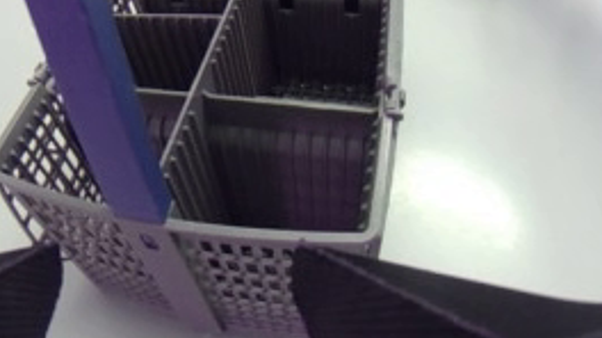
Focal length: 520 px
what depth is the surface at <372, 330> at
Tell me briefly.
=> The surface at <372, 330> is at a depth of 7.6 centimeters.
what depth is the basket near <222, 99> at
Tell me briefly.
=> The basket near <222, 99> is at a depth of 20.6 centimeters.
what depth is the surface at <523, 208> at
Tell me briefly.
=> The surface at <523, 208> is at a depth of 28.7 centimeters.
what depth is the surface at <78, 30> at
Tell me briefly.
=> The surface at <78, 30> is at a depth of 10.8 centimeters.
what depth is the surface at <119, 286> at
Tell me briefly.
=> The surface at <119, 286> is at a depth of 24.8 centimeters.
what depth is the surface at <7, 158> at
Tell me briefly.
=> The surface at <7, 158> is at a depth of 18.6 centimeters.
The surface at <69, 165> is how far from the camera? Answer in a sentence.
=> The distance from the camera to the surface at <69, 165> is 22.2 centimeters.
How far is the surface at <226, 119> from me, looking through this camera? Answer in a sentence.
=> As far as I can tell, the surface at <226, 119> is 21.2 centimeters from the camera.
